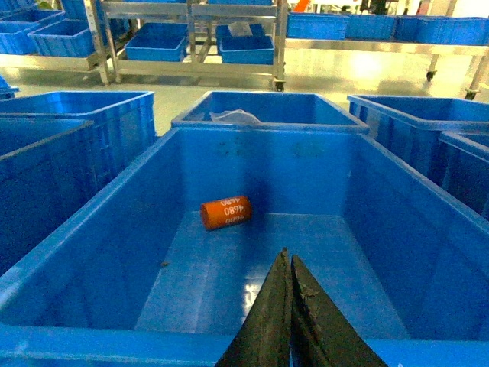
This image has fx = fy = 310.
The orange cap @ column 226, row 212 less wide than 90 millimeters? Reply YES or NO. YES
